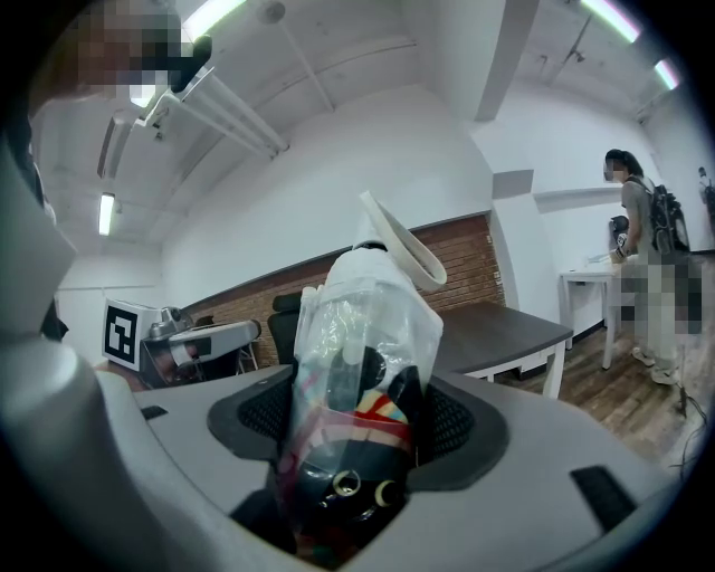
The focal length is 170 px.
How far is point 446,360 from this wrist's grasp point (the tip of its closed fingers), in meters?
0.587

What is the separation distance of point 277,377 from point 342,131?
81.72 inches

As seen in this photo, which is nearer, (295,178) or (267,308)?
(295,178)

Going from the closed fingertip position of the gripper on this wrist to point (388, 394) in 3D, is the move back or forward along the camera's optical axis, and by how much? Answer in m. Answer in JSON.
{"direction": "back", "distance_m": 0.036}

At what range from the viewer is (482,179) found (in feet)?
3.288

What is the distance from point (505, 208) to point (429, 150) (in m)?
0.785

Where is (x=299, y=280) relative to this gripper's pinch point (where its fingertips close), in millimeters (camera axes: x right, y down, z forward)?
(-579, -76, 1592)

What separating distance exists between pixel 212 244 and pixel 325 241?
73.24 inches

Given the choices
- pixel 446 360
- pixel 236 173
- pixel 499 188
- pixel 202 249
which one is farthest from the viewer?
pixel 202 249

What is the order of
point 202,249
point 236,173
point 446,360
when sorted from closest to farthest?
point 446,360 < point 236,173 < point 202,249

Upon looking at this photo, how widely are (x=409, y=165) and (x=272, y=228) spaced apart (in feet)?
4.768

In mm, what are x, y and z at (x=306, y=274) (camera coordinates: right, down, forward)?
(-507, -91, 1674)

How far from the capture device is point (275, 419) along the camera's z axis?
0.237ft

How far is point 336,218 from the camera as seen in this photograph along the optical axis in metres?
1.418

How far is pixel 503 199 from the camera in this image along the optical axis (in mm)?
976

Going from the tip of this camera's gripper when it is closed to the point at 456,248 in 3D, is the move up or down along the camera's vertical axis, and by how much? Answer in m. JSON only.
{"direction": "up", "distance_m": 0.342}

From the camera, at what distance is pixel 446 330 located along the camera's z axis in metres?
0.812

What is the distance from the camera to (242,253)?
1.761 metres

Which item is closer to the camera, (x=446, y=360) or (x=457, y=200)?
(x=446, y=360)

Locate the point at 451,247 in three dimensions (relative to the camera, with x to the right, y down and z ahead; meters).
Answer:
(0.795, -0.298, 1.283)

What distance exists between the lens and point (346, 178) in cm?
138.0

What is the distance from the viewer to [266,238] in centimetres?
165.1

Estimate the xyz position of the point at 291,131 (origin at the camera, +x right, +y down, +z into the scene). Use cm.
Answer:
(-79.7, -185.3, 156.4)

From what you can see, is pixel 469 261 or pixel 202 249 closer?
pixel 469 261

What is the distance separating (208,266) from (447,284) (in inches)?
118.92

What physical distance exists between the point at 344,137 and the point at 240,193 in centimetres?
145.6

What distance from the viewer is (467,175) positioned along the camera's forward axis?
108.3cm
